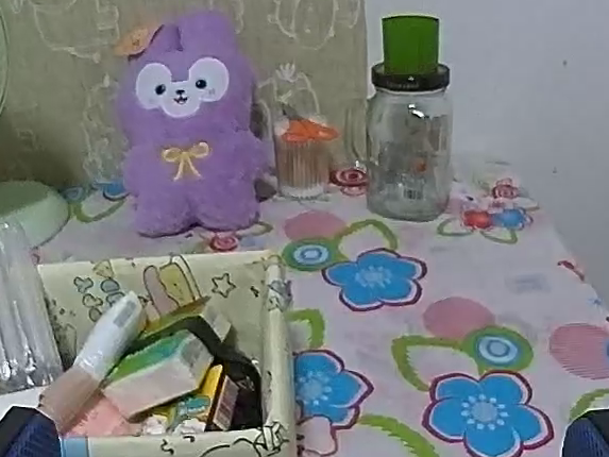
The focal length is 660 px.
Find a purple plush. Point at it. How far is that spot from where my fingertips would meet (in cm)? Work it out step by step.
Where the fingertips would meet: at (315, 414), depth ≈ 12.9 cm
Purple plush: at (193, 155), depth ≈ 59.0 cm
Ahead = object depth - fingertip depth = 59.0 - 12.9 = 46.1 cm
Right of the fingertips ≈ -10.7 cm
Down from the fingertips ≈ -10.8 cm
Straight-line distance = √(ahead² + right² + down²) = √(46.1² + (-10.7)² + (-10.8)²) = 48.5 cm
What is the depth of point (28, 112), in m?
0.69
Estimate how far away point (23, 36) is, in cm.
65.4
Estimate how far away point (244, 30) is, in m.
0.67
